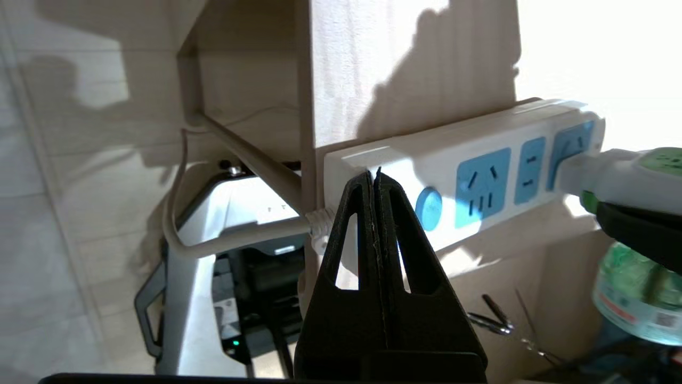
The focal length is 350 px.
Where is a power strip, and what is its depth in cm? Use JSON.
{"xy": [475, 167], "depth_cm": 15.6}
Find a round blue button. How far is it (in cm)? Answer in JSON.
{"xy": [429, 200], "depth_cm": 14.6}
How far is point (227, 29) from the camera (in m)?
0.800
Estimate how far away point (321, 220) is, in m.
0.146
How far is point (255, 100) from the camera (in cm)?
87.6
